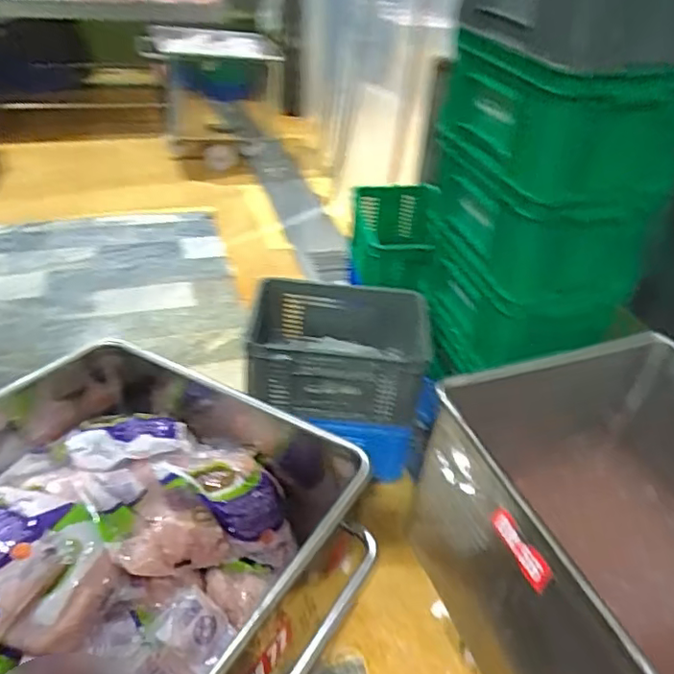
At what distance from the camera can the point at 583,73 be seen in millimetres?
1122

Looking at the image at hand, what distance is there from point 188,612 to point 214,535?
0.469 feet

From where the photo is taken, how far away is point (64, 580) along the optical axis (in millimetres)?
925

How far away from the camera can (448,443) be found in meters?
1.221

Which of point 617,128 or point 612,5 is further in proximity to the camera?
point 617,128

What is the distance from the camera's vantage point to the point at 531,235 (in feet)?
4.496

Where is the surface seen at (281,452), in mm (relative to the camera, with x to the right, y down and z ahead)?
(-114, 240, 1214)

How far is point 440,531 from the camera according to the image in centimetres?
127.7

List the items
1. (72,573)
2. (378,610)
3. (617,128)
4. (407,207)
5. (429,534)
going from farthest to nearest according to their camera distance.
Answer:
(407,207) → (378,610) → (429,534) → (617,128) → (72,573)

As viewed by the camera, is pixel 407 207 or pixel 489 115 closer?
pixel 489 115

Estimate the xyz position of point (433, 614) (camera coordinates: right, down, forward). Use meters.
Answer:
(0.256, 0.738, 1.542)

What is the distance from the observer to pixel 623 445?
1.470 m

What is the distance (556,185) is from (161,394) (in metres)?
0.964

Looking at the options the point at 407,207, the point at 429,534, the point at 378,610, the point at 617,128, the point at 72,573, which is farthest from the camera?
the point at 407,207

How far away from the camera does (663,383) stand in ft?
4.653

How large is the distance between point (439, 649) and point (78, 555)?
0.941m

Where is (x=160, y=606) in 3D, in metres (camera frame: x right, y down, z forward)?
(-0.298, 0.455, 0.987)

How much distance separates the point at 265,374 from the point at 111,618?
826 mm

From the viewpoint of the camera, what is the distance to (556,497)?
1.479 m

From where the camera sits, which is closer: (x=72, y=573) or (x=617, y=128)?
(x=72, y=573)

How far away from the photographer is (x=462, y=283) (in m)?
1.694

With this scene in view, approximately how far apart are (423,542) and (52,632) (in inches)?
30.67

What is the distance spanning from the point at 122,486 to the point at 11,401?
1.084ft
